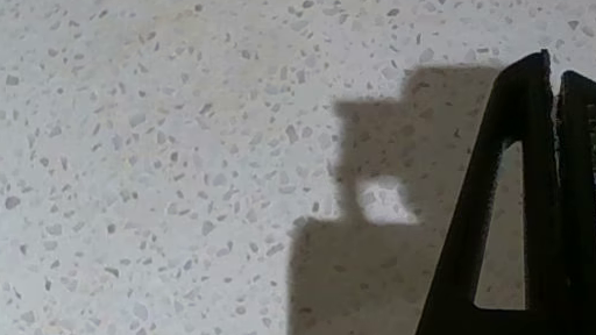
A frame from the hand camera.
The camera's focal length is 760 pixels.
- the spot at (20, 236) distance to camera: 10.8 inches
- 3D dist the spot at (239, 254) to the spot at (238, 34): 3.0 inches
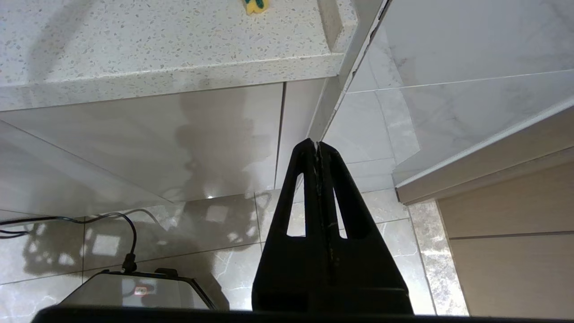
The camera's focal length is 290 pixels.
- the spot at (121, 229) distance to camera: 41.5 inches
- 3D dist the spot at (121, 229) to the spot at (70, 256): 8.2 inches
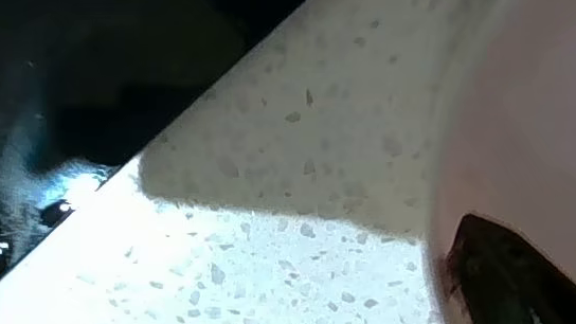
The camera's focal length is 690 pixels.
- the spot at (159, 105) distance to camera: 6.2 inches
- 3D dist the spot at (36, 190) to the spot at (339, 168): 2.9 inches
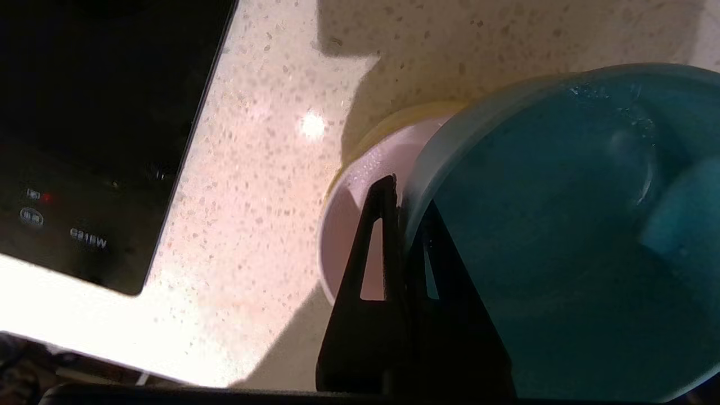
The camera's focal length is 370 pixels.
- the spot at (61, 106) distance to camera: 7.3 inches
- 3D dist the spot at (543, 349) to the spot at (61, 106): 10.3 inches
